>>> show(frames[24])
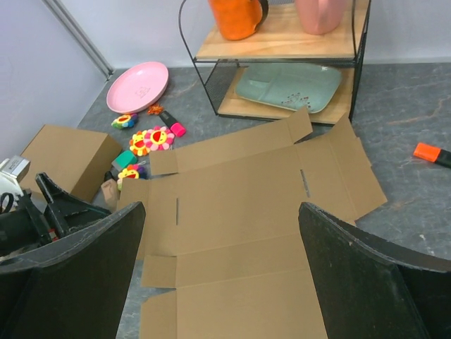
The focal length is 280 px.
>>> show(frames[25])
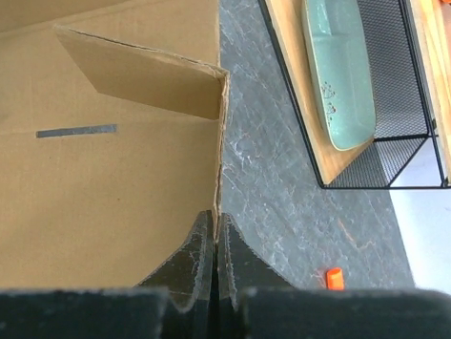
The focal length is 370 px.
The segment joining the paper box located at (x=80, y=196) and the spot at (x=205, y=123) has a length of seventy-eight millimetres.
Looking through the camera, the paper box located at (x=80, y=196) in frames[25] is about one hundred ninety-four millimetres away.
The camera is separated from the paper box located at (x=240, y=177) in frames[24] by five hundred fifty-two millimetres.
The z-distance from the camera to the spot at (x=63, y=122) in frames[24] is eight hundred fifty-three millimetres.
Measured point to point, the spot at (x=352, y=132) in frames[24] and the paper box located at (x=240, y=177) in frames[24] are two hundred twenty-six millimetres apart.
